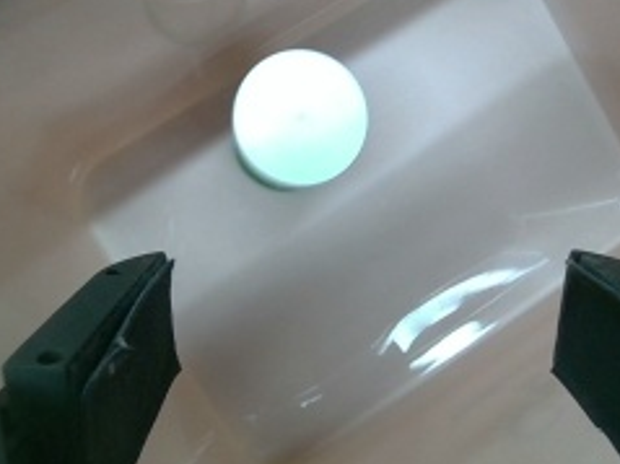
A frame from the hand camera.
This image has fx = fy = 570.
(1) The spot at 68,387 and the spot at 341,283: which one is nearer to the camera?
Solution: The spot at 68,387.
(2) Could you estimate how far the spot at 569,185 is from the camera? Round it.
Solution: 24 cm.
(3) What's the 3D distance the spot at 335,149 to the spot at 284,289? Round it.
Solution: 7 cm.
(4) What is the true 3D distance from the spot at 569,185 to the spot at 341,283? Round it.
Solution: 11 cm.
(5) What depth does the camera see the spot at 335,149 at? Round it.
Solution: 17 cm.
